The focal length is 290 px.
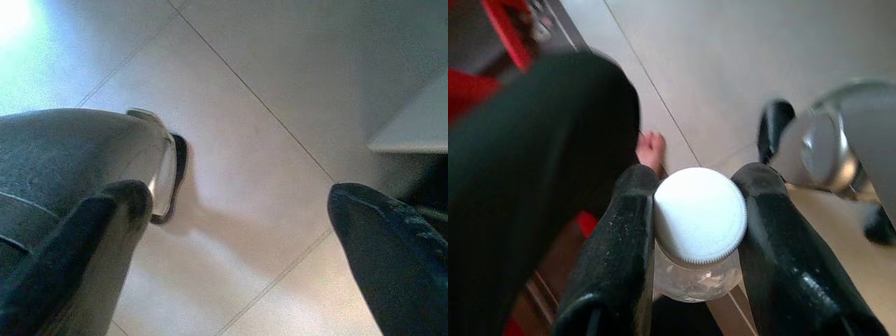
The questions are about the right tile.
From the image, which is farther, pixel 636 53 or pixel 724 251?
pixel 636 53

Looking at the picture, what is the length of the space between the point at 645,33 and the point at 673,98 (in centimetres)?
15.6

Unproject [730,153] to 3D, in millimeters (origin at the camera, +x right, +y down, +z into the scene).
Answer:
(126, -29, 651)

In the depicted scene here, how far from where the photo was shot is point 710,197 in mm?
81

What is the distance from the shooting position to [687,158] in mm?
671

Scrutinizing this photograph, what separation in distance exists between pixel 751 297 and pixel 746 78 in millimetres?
598

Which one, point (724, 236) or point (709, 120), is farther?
point (709, 120)

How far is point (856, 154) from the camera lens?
23.5 centimetres

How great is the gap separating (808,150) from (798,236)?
26.1 cm

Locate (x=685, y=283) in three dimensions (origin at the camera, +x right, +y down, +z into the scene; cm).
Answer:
(0.4, 4.7, 11.5)

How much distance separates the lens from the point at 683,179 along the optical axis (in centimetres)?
8.5

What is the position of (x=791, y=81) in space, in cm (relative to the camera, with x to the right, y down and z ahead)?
(24.5, -18.0, 60.2)

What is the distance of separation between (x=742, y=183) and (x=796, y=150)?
26.4 cm

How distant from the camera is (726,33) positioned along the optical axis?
60.8 cm

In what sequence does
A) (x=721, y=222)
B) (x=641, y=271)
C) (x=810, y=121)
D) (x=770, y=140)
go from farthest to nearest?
(x=770, y=140), (x=810, y=121), (x=721, y=222), (x=641, y=271)

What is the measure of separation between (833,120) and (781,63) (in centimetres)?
39.4

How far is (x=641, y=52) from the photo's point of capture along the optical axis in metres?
0.647

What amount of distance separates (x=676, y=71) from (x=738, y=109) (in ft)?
0.531

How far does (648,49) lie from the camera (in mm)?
644

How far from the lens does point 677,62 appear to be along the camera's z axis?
637mm

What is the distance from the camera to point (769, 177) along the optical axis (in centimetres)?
8.8

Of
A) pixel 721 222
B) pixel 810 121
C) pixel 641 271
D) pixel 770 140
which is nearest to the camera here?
pixel 641 271

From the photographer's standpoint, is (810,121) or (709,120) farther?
(709,120)
